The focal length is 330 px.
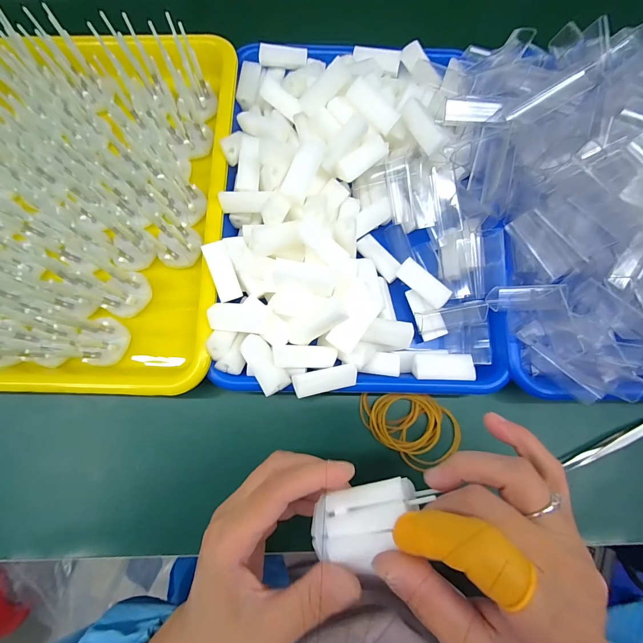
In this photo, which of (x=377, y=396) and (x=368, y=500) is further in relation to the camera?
(x=377, y=396)

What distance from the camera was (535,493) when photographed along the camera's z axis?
14.7cm

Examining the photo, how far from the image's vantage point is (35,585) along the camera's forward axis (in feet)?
1.342

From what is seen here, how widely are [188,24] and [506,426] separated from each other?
1629 mm

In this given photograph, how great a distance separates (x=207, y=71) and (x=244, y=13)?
1.340 meters

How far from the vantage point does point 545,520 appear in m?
0.146

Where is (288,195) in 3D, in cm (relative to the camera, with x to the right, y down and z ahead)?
(-2.6, -9.9, 25.6)

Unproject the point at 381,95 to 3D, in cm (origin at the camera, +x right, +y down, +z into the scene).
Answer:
(5.0, -18.6, 26.9)

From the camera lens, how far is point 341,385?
0.788 ft

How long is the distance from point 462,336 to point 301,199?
6.82 inches

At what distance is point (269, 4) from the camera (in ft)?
4.434

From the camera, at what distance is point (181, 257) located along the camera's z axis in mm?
280

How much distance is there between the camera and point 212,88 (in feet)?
1.027

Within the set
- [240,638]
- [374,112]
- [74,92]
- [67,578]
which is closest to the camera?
[240,638]

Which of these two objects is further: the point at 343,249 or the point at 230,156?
the point at 230,156

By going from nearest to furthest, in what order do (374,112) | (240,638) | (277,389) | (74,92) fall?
(240,638), (277,389), (374,112), (74,92)

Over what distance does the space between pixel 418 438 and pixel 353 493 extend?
0.358 ft

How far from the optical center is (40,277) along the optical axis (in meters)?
0.282

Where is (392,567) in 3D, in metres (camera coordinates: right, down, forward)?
(0.032, 0.109, 0.145)

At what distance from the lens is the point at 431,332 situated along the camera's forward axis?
27.0 centimetres

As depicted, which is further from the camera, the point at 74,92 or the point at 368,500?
the point at 74,92

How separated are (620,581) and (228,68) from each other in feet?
2.844

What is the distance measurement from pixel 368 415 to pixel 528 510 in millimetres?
136
